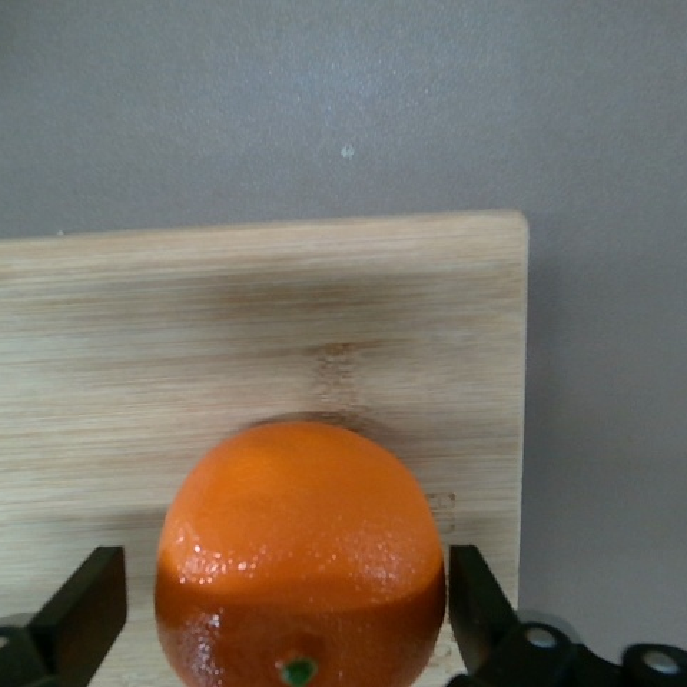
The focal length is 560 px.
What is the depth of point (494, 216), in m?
0.152
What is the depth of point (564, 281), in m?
0.169
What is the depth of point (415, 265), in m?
0.154
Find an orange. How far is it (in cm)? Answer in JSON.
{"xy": [301, 554], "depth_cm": 12.0}
